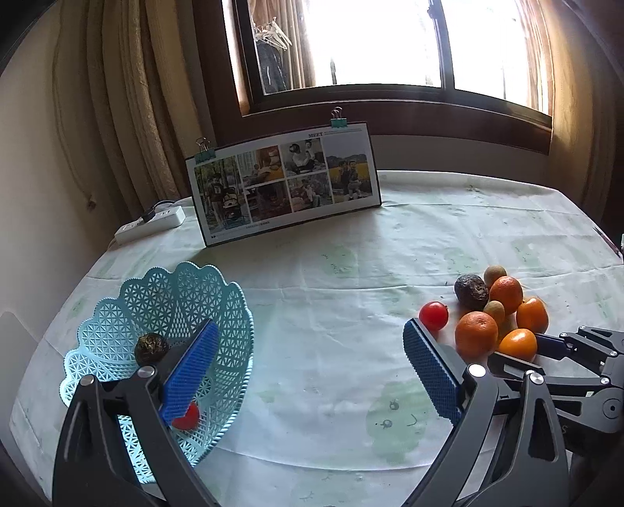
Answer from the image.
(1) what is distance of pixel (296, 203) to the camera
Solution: Roughly 14.3 inches.
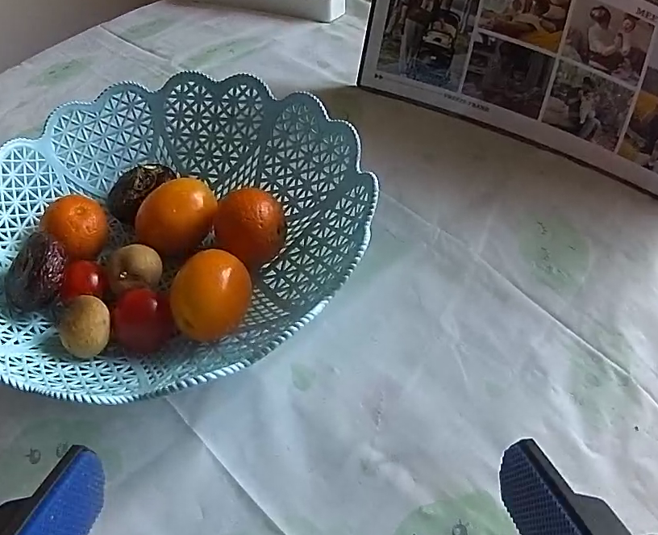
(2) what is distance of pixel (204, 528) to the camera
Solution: Roughly 6.8 inches.
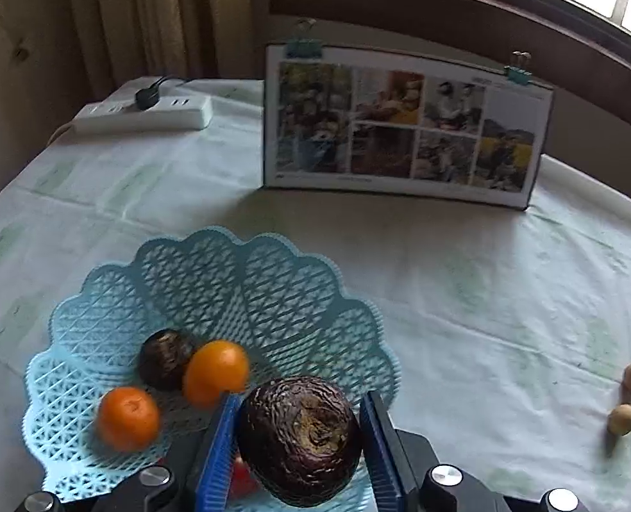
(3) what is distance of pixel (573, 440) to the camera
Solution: Roughly 9.2 inches.
